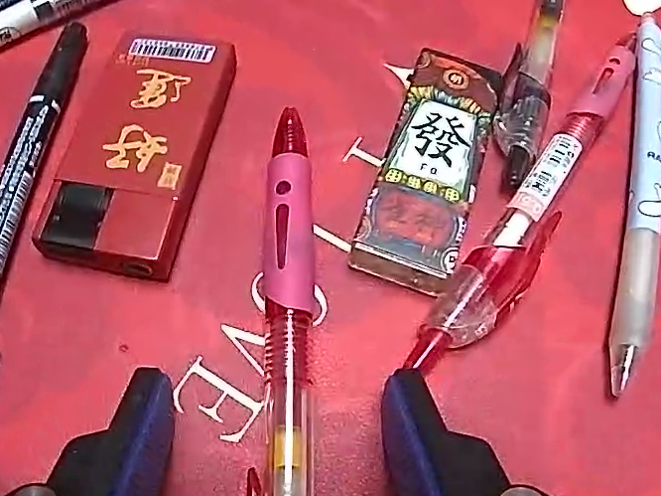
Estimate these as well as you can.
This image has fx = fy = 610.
Question: If the gripper were directly over the pink-grip pen at (287, 345) but should be over the pack, which way should it shift to correct the error, left or right? Format: JSON
Answer: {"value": "right"}

Question: Does moving the pack rightward, as the camera sees it, eat into the gap between it and the pink-grip pen at (287, 345)? Format: JSON
Answer: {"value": "no"}

Question: Rotating the image by a half turn, which half holds the red case at (135, 156), left or right? Format: JSON
Answer: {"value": "right"}

Question: Scanning the photo from its left edge to its right, does the centre come after or before the red case at (135, 156)? Format: JSON
Answer: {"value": "after"}

